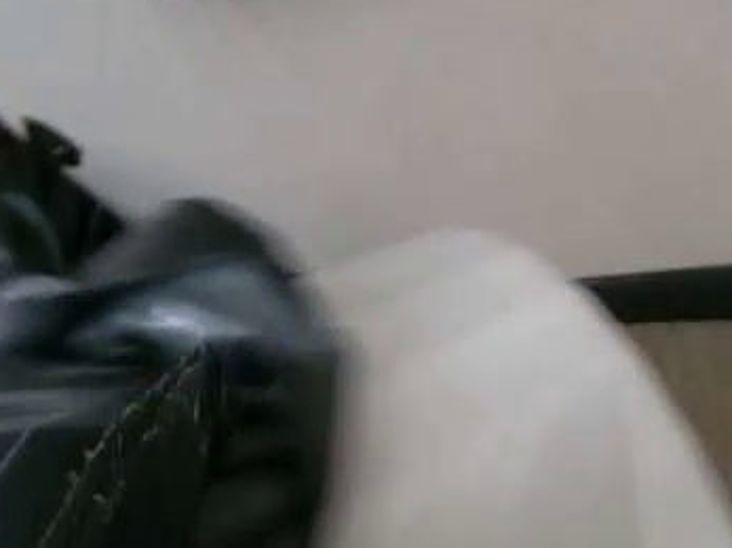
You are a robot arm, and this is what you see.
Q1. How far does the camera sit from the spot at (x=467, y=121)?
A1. about 20 in

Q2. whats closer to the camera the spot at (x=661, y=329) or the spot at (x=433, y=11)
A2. the spot at (x=433, y=11)

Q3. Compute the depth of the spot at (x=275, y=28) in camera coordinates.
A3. about 20 in

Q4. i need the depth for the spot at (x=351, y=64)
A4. about 20 in

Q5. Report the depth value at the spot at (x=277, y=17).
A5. about 20 in

